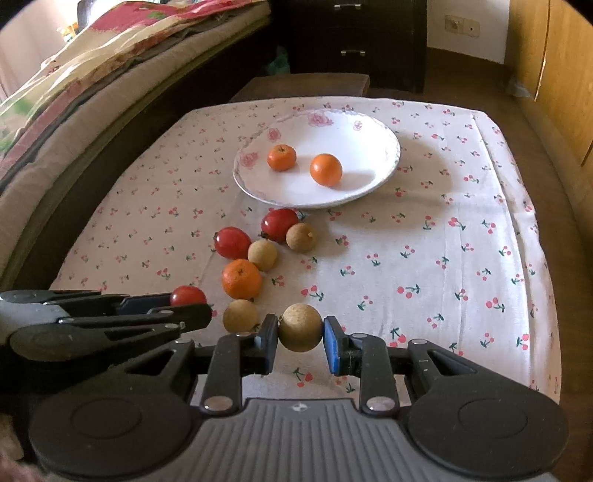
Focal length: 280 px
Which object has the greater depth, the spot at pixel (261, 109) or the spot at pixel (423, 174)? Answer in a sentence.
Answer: Comparing the spot at pixel (423, 174) and the spot at pixel (261, 109), the more distant object is the spot at pixel (261, 109).
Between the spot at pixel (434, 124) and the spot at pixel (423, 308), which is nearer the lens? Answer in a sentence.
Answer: Looking at the spot at pixel (423, 308) and the spot at pixel (434, 124), what sits nearer the lens is the spot at pixel (423, 308).
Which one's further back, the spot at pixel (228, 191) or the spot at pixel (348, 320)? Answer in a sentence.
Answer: Of the spot at pixel (228, 191) and the spot at pixel (348, 320), the more distant from the viewpoint is the spot at pixel (228, 191).
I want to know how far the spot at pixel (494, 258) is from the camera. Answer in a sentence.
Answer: The range from the camera to the spot at pixel (494, 258) is 208mm.
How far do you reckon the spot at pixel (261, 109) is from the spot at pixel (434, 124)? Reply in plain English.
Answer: Straight-line distance, the spot at pixel (261, 109) to the spot at pixel (434, 124): 284mm.
